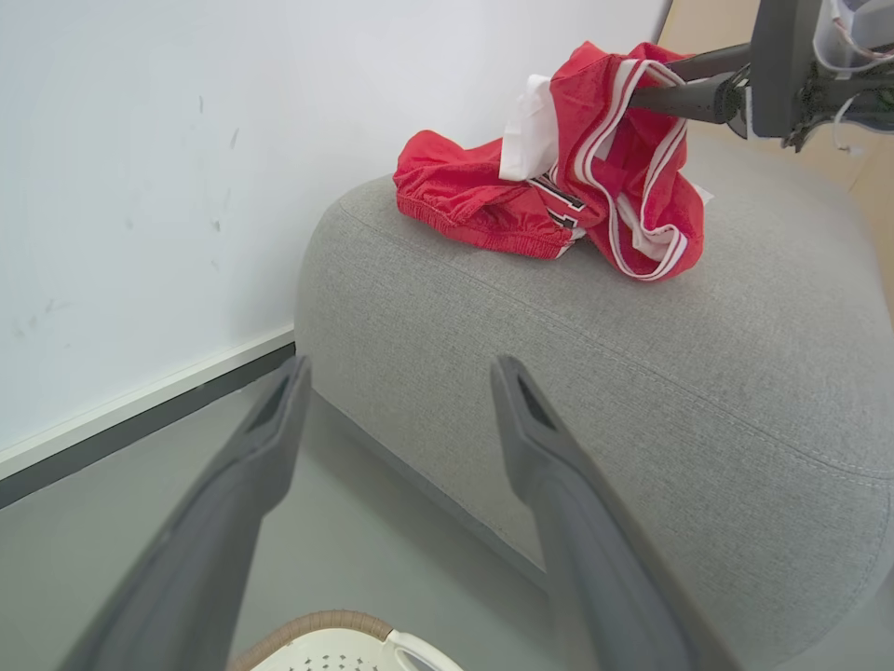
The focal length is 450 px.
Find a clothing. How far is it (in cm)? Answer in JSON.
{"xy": [610, 194], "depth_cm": 31.8}
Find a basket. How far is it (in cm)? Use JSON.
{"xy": [337, 639], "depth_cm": 31.3}
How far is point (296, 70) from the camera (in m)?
0.48
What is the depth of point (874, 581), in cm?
27.3
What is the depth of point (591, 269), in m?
0.36
